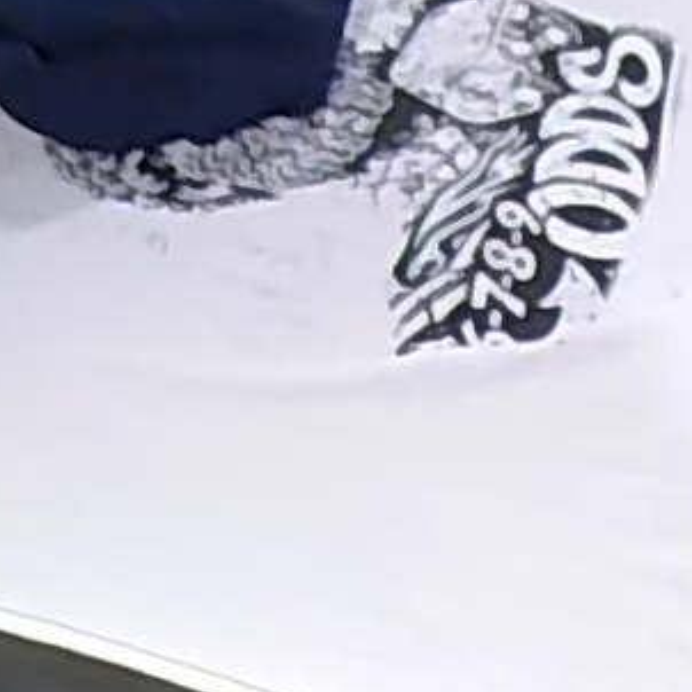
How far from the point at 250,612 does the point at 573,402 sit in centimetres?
17.0

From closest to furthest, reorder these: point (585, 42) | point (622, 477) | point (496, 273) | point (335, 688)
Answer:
point (335, 688)
point (622, 477)
point (496, 273)
point (585, 42)

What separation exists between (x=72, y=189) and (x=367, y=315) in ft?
0.529

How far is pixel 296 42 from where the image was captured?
2.408 ft

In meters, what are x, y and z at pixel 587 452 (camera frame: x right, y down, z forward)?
(0.103, 0.045, 0.605)

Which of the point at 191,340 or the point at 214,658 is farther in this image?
the point at 191,340

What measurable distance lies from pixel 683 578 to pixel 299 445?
169 mm

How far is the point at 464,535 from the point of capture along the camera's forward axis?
585 millimetres

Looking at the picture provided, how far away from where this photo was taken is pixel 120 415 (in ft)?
2.040

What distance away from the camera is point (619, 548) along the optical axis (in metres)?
0.580

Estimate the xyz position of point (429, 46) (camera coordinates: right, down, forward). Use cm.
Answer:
(4.3, -15.5, 74.7)

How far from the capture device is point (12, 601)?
56.1 centimetres

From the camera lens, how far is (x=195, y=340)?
642 mm

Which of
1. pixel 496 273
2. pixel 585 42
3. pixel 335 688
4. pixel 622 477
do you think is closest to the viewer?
pixel 335 688

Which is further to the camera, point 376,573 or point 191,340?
point 191,340

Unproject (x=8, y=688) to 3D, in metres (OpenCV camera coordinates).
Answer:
(-0.130, 0.132, 0.545)

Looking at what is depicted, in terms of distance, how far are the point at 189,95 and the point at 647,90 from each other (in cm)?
23.0

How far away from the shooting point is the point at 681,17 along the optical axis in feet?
3.026

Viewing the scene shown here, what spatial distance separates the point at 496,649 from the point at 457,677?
0.020 meters

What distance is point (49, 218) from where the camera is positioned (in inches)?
26.68

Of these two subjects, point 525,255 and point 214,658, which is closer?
point 214,658

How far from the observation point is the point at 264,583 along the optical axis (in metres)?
0.568

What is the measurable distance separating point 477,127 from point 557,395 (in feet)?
0.541
